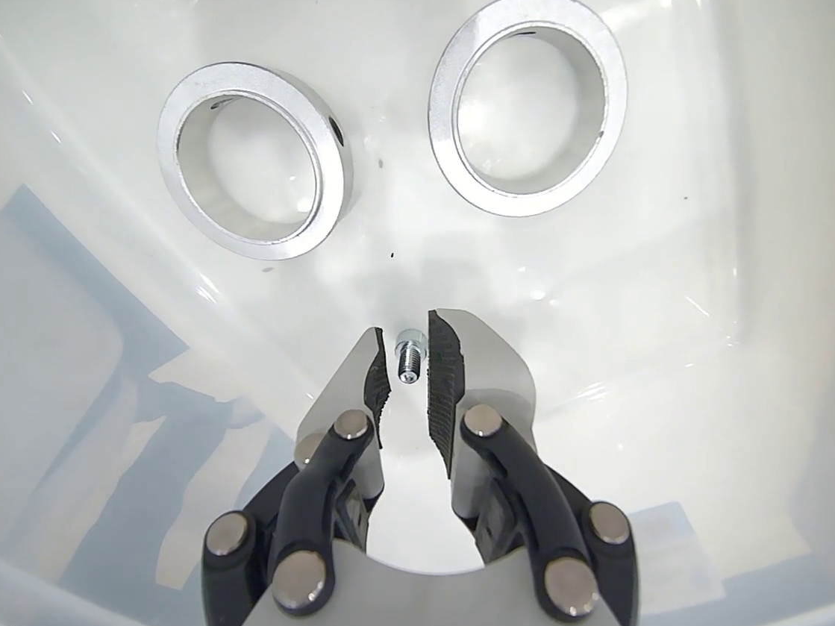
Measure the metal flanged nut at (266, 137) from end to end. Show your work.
True span ≈ 4.9 cm
Edges: (203, 233), (303, 83)
Span in the image = √((303 - 203)² + (233 - 83)²) = 180 px
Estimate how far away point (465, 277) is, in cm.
12.7
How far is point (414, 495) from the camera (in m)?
0.206
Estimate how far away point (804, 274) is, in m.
0.128
